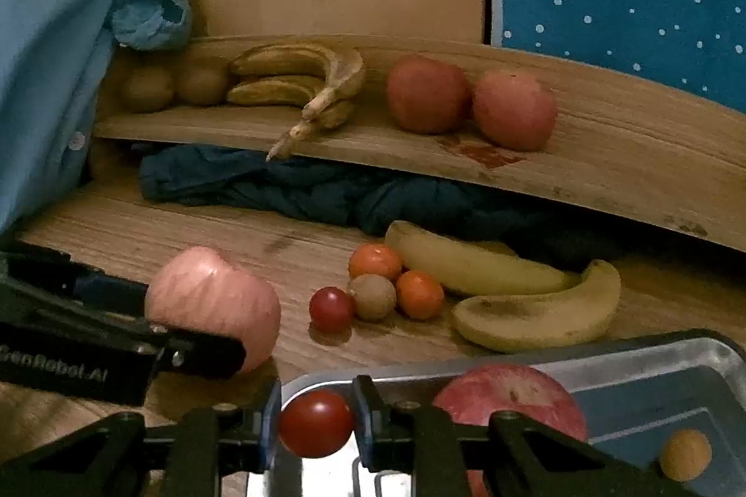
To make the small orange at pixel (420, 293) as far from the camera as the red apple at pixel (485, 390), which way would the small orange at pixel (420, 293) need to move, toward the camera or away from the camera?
toward the camera
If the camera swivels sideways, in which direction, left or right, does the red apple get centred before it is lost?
right
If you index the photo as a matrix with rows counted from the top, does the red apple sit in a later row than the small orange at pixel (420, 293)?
yes
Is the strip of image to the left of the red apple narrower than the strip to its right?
no
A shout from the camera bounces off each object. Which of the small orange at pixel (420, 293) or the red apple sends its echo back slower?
the small orange
